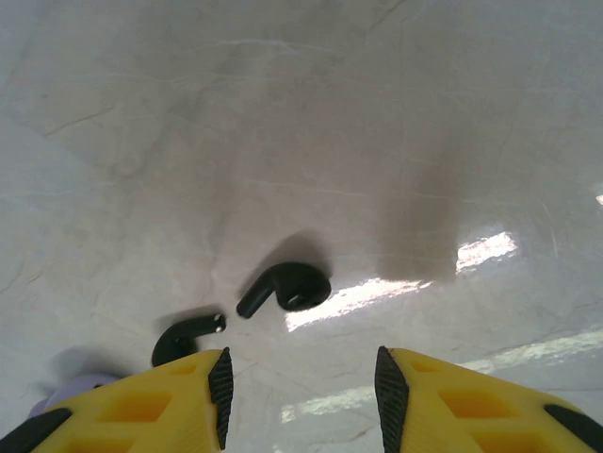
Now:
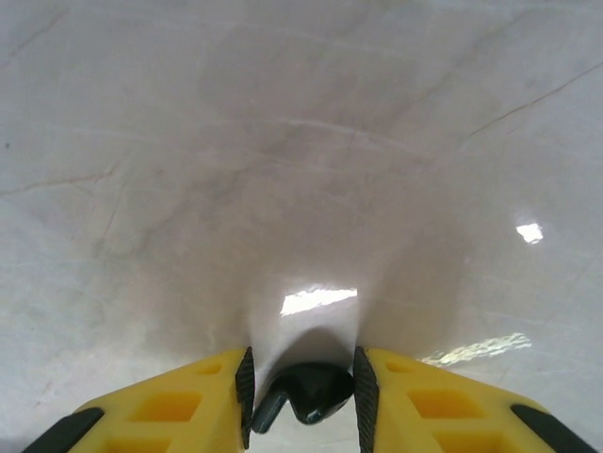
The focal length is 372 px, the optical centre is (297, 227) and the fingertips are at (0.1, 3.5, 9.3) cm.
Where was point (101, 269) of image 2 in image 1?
[118, 189]
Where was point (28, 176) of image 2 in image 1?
[60, 117]
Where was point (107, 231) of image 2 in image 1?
[118, 157]
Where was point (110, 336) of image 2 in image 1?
[133, 247]
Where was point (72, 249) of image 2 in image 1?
[96, 175]
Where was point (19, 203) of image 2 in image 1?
[56, 139]
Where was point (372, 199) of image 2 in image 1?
[305, 99]
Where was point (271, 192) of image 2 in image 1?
[227, 105]
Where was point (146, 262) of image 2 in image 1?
[148, 179]
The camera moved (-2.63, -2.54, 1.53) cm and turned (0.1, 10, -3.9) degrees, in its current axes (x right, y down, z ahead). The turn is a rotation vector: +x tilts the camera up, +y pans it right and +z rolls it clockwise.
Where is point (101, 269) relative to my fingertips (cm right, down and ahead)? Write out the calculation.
Match in image 1: (118, 189)
Lens distortion: small
With the camera's turn undone = (118, 189) rotated by (-0.1, -10, 3.9) degrees = (33, 170)
Disparity in y = 170 − 269 = -99 px
Pixels from centre = 170 − 227 = -57 px
Depth = (focal length × move down − pixels from centre × move ahead) ÷ disparity = (372 × (-2.54) − (-57) × 1.53) ÷ (-99) = (-944.88 − (-87.21)) ÷ (-99) = -857.67 ÷ (-99) = 8.7 cm
Right of the camera = (x − centre x) × depth ÷ focal length = (101 − 297) × 8.7 ÷ 372 = -4.6 cm
Down from the camera = (y − centre y) × depth ÷ focal length = (269 − 227) × 8.7 ÷ 372 = 1.0 cm
From the fingertips = (right, down, depth) − fingertips = (-4.6, 1.0, 8.7) − (0.1, 3.5, 9.3) = (-4.7, -2.5, -0.6) cm
Between the fingers? no
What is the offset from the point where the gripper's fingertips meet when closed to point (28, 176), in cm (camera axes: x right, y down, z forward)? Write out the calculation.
Match in image 1: (60, 117)
Lens distortion: small
With the camera's turn undone = (60, 117) rotated by (-0.1, -10, 3.9) degrees = (-34, 82)
Disparity in y = 82 − 176 = -94 px
Pixels from centre = 82 − 227 = -145 px
Depth = (focal length × move down − pixels from centre × move ahead) ÷ disparity = (372 × (-2.54) − (-145) × 1.53) ÷ (-94) = (-944.88 − (-221.85)) ÷ (-94) = -723.03 ÷ (-94) = 7.7 cm
Right of the camera = (x − centre x) × depth ÷ focal length = (28 − 297) × 7.7 ÷ 372 = -5.6 cm
Down from the camera = (y − centre y) × depth ÷ focal length = (176 − 227) × 7.7 ÷ 372 = -1.1 cm
From the fingertips = (right, down, depth) − fingertips = (-5.6, -1.1, 7.7) − (0.1, 3.5, 9.3) = (-5.7, -4.6, -1.6) cm
Between the fingers? no
